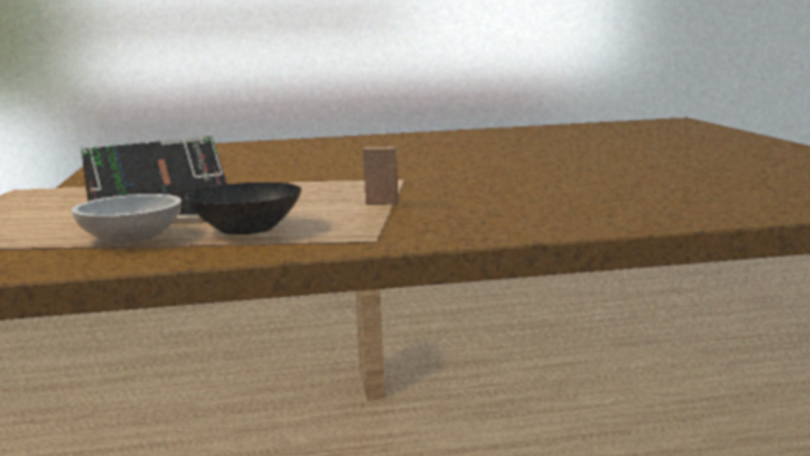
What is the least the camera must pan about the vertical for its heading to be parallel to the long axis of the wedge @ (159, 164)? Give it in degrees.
60 deg
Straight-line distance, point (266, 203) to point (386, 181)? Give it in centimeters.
16.4 centimeters
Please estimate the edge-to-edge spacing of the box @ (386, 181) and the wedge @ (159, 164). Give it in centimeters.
19.2 centimeters
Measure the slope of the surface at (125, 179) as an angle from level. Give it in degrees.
55 deg
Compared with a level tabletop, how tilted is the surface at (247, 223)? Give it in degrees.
45 deg
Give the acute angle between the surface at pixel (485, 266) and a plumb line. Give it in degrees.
0 deg
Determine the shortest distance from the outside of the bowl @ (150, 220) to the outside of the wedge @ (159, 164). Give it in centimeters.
12.5 centimeters
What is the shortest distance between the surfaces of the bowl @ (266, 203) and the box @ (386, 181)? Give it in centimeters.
8.5 centimeters
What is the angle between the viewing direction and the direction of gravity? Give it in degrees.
77 deg
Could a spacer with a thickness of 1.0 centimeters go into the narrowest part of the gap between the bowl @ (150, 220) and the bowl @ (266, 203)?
no
